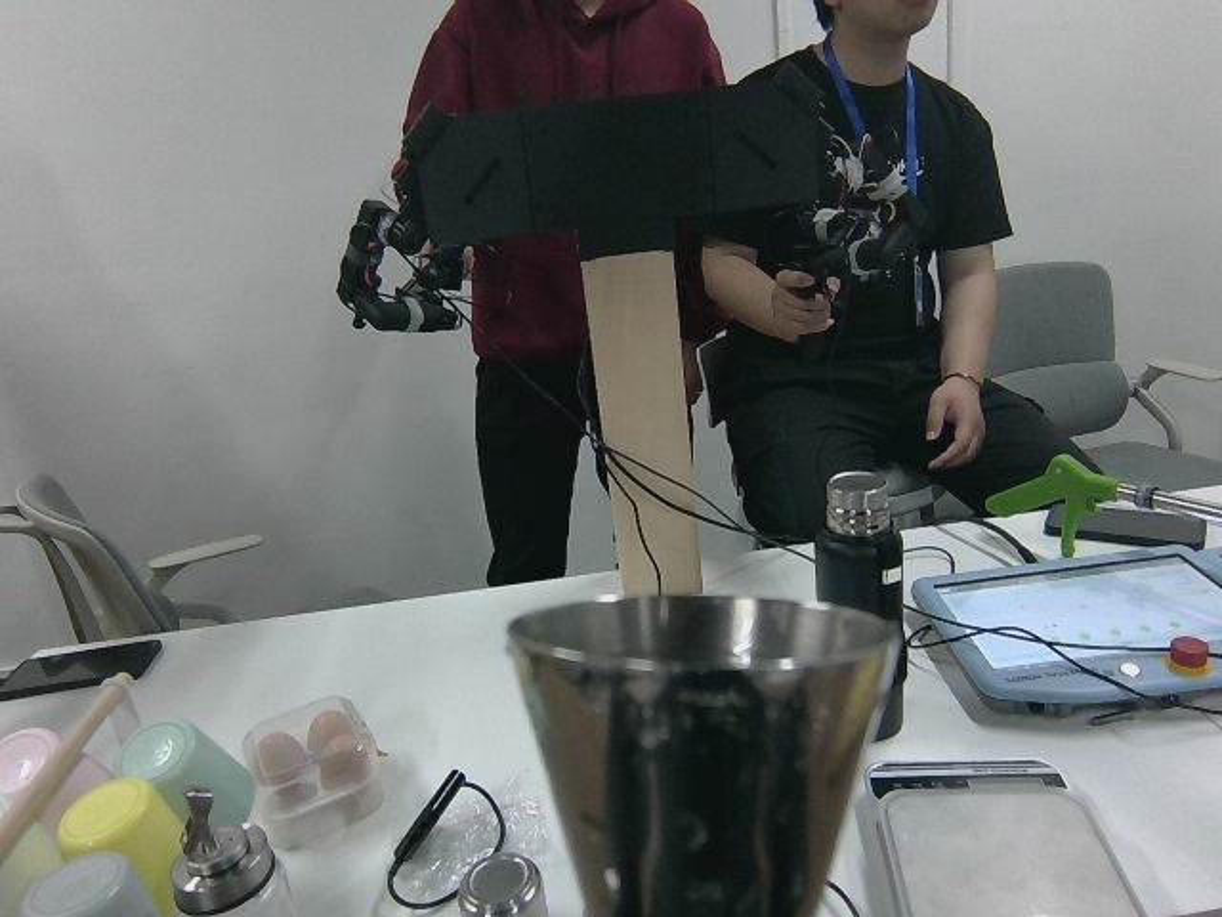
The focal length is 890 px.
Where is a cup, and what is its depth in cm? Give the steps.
Position in the image: (167, 753)
Edges: (134, 734), (249, 816)
Apparent size = sqrt((249 - 134)^2 + (816 - 734)^2) = 141 px
True size: about 9.7 cm
Depth = focal length * true size / apparent size = 890 * 9.7 / 141 = 61.2 cm
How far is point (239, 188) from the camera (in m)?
2.025
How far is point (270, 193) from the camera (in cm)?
203.7
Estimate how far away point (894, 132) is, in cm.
131.5
